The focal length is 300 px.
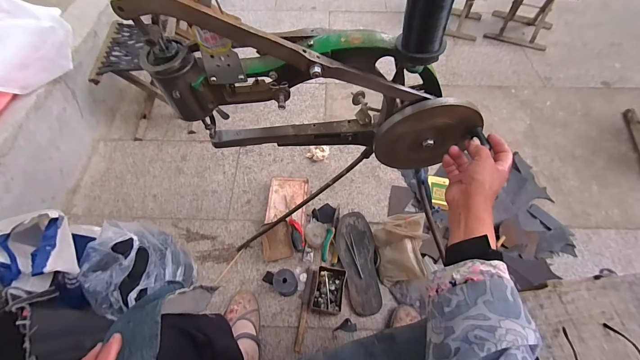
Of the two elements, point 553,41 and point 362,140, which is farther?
point 553,41

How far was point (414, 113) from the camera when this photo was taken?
1.442ft

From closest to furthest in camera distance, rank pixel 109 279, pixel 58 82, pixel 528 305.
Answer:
pixel 528 305 < pixel 109 279 < pixel 58 82

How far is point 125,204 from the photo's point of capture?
40.47 inches

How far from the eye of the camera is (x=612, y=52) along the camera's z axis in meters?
1.229

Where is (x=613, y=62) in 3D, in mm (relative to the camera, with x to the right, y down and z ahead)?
(1186, -474, 1197)

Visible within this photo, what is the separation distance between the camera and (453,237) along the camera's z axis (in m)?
0.386

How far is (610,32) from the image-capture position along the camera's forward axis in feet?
4.255

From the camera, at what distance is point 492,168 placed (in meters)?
0.398

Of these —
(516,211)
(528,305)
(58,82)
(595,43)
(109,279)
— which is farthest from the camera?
(595,43)

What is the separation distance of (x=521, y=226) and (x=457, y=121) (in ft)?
1.936

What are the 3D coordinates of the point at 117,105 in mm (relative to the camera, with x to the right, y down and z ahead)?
(-854, -316, 1246)

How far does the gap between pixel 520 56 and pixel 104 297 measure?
1.728 m

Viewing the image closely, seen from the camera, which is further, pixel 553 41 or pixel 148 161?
pixel 553 41

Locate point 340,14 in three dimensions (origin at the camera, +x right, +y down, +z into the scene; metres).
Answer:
(0.110, -0.873, 1.562)

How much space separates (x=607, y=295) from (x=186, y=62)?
85.1 centimetres

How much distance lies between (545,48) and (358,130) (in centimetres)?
127.3

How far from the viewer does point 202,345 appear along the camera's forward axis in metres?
0.441

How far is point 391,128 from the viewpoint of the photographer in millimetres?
461

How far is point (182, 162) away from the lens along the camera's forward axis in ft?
3.560

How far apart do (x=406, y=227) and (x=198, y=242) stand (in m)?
0.638

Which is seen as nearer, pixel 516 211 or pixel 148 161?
pixel 516 211

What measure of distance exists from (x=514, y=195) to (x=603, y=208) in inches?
11.24
